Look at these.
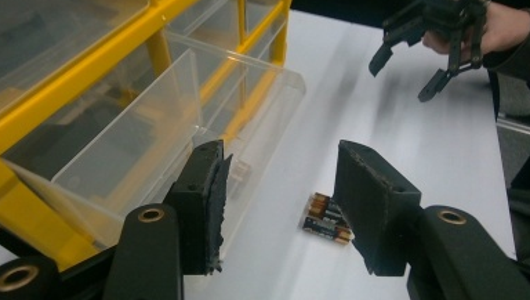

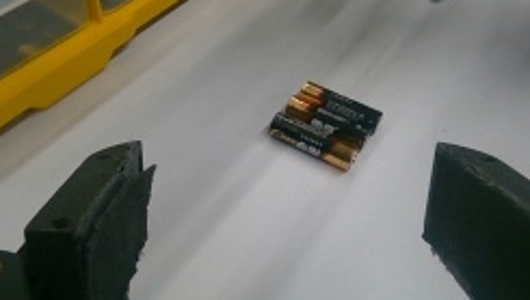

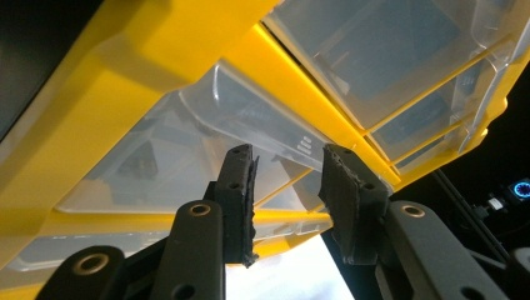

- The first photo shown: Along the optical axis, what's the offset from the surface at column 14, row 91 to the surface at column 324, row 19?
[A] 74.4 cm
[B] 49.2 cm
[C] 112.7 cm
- B
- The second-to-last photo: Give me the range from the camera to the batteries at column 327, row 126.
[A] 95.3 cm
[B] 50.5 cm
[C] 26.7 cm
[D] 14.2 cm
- C
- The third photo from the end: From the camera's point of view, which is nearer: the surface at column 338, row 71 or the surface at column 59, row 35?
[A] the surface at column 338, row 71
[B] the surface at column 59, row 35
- B
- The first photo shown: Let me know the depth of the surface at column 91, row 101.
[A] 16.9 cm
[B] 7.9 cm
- A
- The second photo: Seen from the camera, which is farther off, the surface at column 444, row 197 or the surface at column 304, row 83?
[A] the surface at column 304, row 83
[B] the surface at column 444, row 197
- A
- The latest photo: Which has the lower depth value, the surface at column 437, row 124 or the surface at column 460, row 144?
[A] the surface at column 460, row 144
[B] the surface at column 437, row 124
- B
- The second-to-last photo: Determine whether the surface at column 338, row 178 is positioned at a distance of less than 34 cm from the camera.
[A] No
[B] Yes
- B
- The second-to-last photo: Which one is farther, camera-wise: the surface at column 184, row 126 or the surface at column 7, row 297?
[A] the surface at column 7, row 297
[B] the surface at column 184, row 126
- B
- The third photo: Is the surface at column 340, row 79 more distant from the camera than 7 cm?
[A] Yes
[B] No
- A
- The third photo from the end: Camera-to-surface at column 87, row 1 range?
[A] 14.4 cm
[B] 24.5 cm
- A
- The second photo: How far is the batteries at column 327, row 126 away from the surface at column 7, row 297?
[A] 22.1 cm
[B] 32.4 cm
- A
